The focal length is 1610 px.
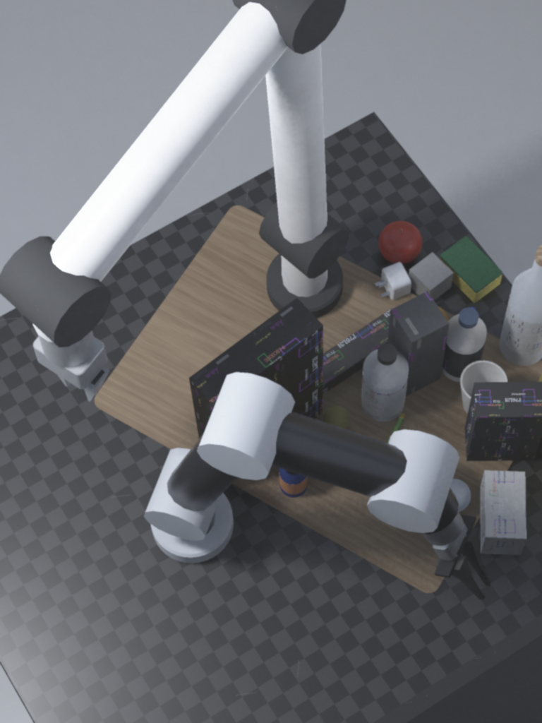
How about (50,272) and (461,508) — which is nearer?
(50,272)

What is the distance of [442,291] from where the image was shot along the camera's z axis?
8.707ft

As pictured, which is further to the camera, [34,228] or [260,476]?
[34,228]

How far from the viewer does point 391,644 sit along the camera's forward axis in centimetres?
241.1

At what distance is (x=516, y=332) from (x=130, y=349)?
2.056ft

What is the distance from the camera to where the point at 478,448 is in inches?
97.97

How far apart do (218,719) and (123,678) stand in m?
0.155

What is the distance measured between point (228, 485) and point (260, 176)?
740mm

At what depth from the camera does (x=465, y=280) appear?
263.1cm

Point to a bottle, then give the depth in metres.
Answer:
(464, 342), 2.483 metres

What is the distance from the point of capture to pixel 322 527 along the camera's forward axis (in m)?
2.494

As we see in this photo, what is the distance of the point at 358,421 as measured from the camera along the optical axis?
2.569 metres

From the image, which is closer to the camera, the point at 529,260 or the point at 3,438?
the point at 3,438

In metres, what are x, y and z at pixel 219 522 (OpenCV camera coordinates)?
(-0.079, 0.247, 2.464)

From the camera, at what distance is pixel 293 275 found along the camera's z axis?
2574mm

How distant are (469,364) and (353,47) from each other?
135.2 centimetres

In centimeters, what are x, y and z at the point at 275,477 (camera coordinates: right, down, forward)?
(0.7, 18.2, 253.1)

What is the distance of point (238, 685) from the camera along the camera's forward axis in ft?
7.841

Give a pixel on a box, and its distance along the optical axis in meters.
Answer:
[502, 512], 2.417 meters
